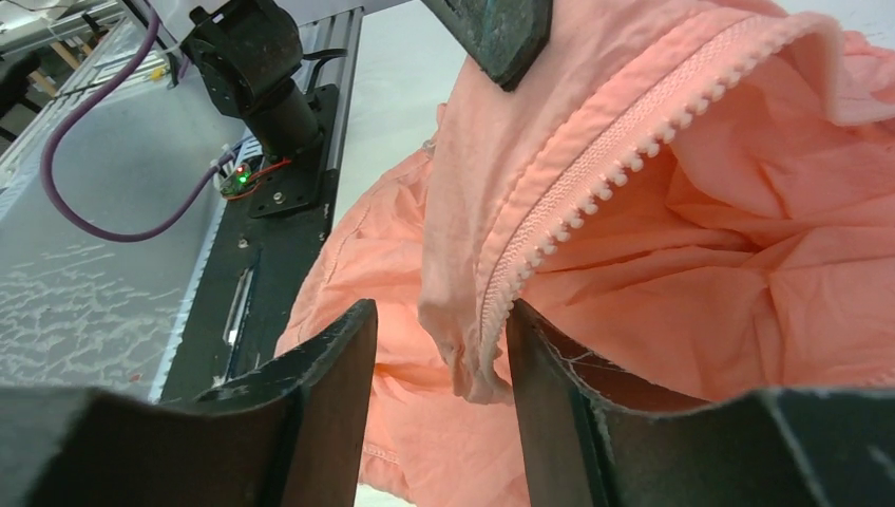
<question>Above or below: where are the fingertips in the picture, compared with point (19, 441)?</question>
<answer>above</answer>
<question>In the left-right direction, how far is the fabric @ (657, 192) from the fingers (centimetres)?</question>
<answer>right 12.5</answer>
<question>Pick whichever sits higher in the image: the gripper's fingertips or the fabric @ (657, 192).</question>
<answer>the fabric @ (657, 192)</answer>
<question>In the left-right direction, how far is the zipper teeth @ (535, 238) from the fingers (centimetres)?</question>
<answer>right 2.0</answer>
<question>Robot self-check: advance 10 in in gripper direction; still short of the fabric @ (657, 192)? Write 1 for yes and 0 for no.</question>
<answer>0</answer>
